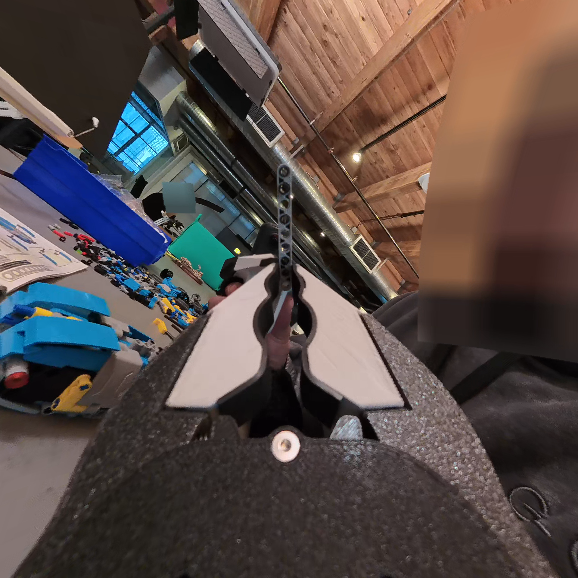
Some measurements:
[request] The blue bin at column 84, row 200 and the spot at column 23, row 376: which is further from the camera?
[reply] The blue bin at column 84, row 200.
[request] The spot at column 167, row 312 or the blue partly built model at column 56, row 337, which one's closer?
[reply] The blue partly built model at column 56, row 337 is closer to the camera.
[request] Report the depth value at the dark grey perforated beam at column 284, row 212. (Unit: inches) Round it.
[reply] 5 inches or so.
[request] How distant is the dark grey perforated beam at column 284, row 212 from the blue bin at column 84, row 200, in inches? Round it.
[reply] The distance is about 23 inches.
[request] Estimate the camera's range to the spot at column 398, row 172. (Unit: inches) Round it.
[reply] About 133 inches from the camera.
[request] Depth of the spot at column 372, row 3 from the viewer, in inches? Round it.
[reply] It's 84 inches away.
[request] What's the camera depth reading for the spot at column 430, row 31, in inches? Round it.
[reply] Looks like 79 inches.
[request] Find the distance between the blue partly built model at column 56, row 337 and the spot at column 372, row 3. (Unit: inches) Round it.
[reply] ~132 inches
